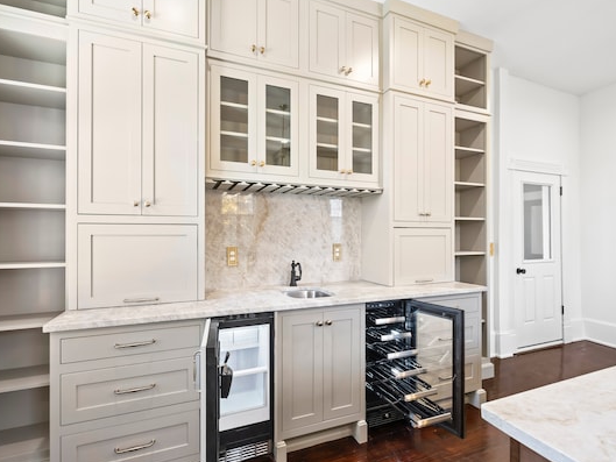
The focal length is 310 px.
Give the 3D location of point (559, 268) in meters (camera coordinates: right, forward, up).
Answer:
(3.22, 4.34, -0.48)

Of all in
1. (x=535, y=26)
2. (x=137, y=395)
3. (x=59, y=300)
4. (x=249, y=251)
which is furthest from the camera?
(x=535, y=26)

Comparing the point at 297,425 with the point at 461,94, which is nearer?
the point at 297,425

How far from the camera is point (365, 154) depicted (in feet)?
8.63

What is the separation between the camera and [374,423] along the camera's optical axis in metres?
2.26

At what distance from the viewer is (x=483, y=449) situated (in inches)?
85.0

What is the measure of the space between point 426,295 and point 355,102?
1.58 meters

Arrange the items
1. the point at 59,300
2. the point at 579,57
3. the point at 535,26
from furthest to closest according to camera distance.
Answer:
1. the point at 579,57
2. the point at 535,26
3. the point at 59,300

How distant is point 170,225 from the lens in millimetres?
1860

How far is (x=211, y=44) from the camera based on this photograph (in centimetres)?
206

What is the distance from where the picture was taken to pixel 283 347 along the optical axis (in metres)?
1.90

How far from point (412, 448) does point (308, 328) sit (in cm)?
108

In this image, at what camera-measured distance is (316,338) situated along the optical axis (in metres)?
2.00

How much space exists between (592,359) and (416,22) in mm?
4133

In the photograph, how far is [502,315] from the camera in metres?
3.76

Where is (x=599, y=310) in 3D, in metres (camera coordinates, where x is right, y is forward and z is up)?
(3.76, 4.42, -1.03)

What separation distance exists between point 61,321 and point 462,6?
12.0 ft

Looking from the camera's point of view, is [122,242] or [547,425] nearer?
[547,425]

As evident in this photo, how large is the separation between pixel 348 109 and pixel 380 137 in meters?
0.36

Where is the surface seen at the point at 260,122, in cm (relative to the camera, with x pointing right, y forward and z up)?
(-35, 221, 77)

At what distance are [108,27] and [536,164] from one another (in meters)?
4.62

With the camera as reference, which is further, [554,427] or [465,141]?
[465,141]

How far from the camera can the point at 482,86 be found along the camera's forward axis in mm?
3277
